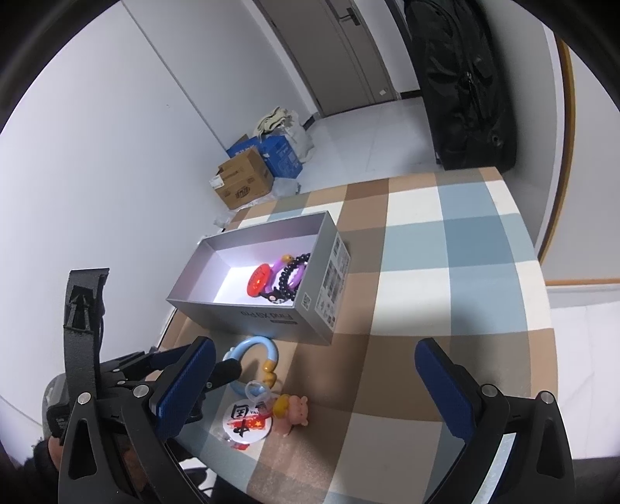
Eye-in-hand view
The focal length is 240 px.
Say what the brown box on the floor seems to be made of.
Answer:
Cardboard
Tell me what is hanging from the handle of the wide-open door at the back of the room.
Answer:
The door at the back is closed rather than wide open, and nothing can be seen hanging from its handle.
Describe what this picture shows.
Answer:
A gripper is held over a table with a checked cloth, where an open box of colourful trinkets sits beside a keychain with a pink figure and a round white tag, with a door and a tall black bag in the background.
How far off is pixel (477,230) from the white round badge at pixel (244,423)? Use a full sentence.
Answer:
The vector from the white round badge at pixel (244,423) to pixel (477,230) has a length of 26.7 cm.
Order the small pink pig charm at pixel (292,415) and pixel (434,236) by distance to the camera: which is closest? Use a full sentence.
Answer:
Checking the small pink pig charm at pixel (292,415) against pixel (434,236), the one with less depth is the small pink pig charm at pixel (292,415).
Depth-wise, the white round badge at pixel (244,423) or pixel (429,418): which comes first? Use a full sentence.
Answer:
Looking at the white round badge at pixel (244,423) and pixel (429,418), what sits nearer the lens is pixel (429,418).
